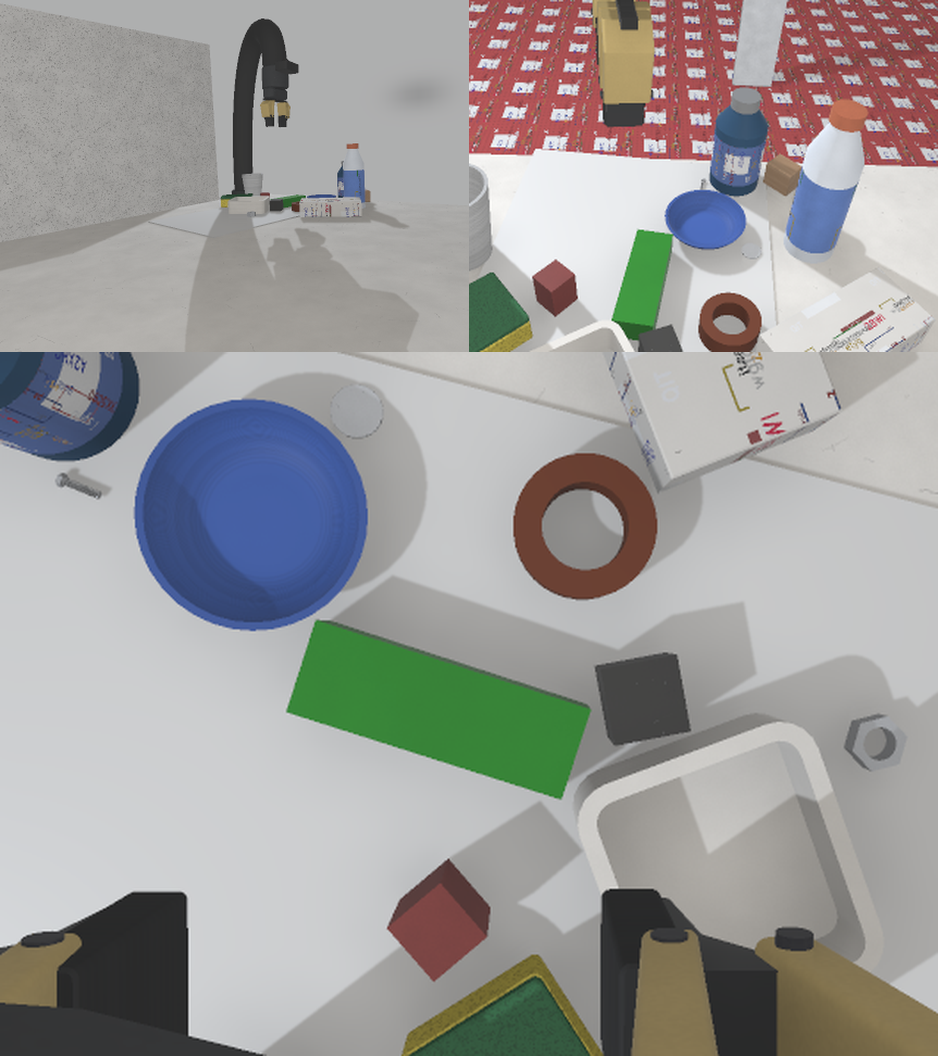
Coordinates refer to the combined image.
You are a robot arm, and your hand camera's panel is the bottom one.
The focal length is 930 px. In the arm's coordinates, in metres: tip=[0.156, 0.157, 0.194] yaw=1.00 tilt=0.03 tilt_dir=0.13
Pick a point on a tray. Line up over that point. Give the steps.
Tray: at (732, 836)
Spot straight below the gripper: (471, 766)
Offset right in the picture ≈ 0.101 m
Offset up in the picture ≈ -0.031 m
Picture right, in the arm's axes = (cos(yaw), sin(yaw)) = (cos(1.00), sin(1.00)) = (0.540, 0.841)
Picture up, in the arm's axes = (-sin(yaw), cos(yaw)) = (-0.841, 0.540)
Move = offset right * picture right + offset up * picture up = 0.101 * (0.540, 0.841) + (-0.031) * (-0.841, 0.540) = (0.081, 0.068) m
New position = tip + move = (0.156, 0.157) + (0.081, 0.068) = (0.237, 0.225) m
Length of the move = sqrt(0.081^2 + 0.068^2) = 0.106 m
Lined up before the move (within 0.02 m)? 0.106 >= 0.02, so no
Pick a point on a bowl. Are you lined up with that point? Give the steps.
Bowl: at (251, 514)
Spot straight below the gripper: (471, 766)
Offset right in the picture ≈ -0.083 m
Offset up in the picture ≈ 0.093 m
Picture right, in the arm's axes = (cos(yaw), sin(yaw)) = (cos(1.00), sin(1.00)) = (0.540, 0.841)
Picture up, in the arm's axes = (-sin(yaw), cos(yaw)) = (-0.841, 0.540)
Move = offset right * picture right + offset up * picture up = -0.083 * (0.540, 0.841) + 0.093 * (-0.841, 0.540) = (-0.123, -0.020) m
New position = tip + move = (0.156, 0.157) + (-0.123, -0.020) = (0.033, 0.137) m
Length of the move = sqrt((-0.123)^2 + (-0.020)^2) = 0.125 m
Lined up (within 0.02 m)? 0.125 >= 0.02, so no
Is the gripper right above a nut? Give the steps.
Nut: at (889, 751)
Spot straight below the gripper: (471, 766)
Offset right in the picture ≈ 0.162 m
Offset up in the picture ≈ 0.003 m
Picture right, in the arm's axes = (cos(yaw), sin(yaw)) = (cos(1.00), sin(1.00)) = (0.540, 0.841)
Picture up, in the arm's axes = (-sin(yaw), cos(yaw)) = (-0.841, 0.540)
Move = offset right * picture right + offset up * picture up = 0.162 * (0.540, 0.841) + 0.003 * (-0.841, 0.540) = (0.085, 0.138) m
New position = tip + move = (0.156, 0.157) + (0.085, 0.138) = (0.241, 0.295) m
Length of the move = sqrt(0.085^2 + 0.138^2) = 0.162 m
Lined up (within 0.02 m)? 0.162 >= 0.02, so no
